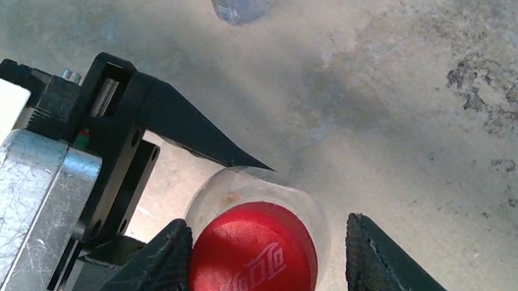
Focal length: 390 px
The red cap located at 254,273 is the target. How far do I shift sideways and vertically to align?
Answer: 4 millimetres left and 1 millimetre down.
